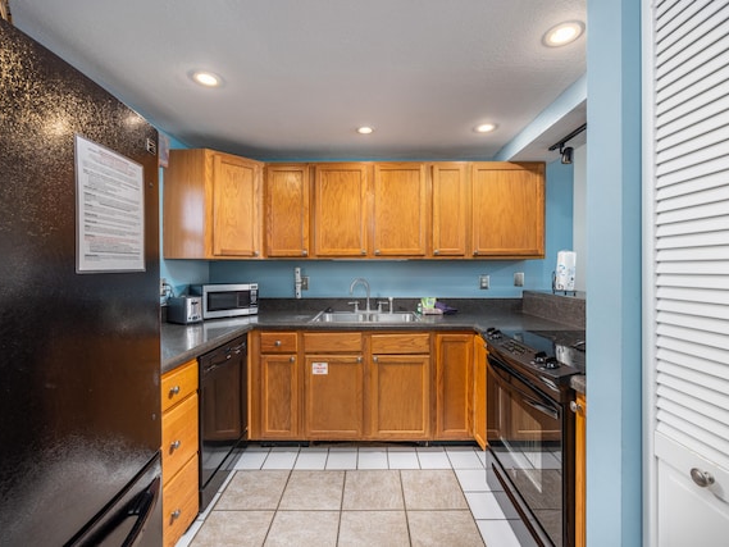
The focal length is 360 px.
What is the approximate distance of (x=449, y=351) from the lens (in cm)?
255

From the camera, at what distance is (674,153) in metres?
0.77

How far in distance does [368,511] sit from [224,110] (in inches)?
97.7

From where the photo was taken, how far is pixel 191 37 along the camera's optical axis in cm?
156

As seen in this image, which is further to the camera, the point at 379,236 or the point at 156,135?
the point at 379,236

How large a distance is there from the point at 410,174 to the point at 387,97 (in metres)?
0.86

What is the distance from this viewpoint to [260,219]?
288 cm

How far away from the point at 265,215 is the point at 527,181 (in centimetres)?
211

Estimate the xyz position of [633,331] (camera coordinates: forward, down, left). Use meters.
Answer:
(0.87, 0.14, -0.67)

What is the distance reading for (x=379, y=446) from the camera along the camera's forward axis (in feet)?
8.49

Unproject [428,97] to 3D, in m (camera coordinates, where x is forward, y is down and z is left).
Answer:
(2.06, -1.02, -0.37)

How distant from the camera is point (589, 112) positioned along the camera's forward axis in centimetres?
103

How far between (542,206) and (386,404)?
1939mm

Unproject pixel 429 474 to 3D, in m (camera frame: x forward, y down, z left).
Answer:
(2.23, 1.26, -0.41)

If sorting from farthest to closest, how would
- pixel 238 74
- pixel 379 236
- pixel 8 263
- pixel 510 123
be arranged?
pixel 379 236 > pixel 510 123 > pixel 238 74 > pixel 8 263

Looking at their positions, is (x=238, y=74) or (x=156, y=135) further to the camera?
(x=238, y=74)

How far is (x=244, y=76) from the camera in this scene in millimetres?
1852

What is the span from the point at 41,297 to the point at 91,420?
0.92ft

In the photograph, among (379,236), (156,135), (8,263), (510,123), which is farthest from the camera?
(379,236)

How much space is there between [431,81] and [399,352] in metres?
1.72

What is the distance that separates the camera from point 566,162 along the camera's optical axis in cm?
243

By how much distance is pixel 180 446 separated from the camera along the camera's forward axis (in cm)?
164

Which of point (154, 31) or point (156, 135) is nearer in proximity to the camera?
point (156, 135)
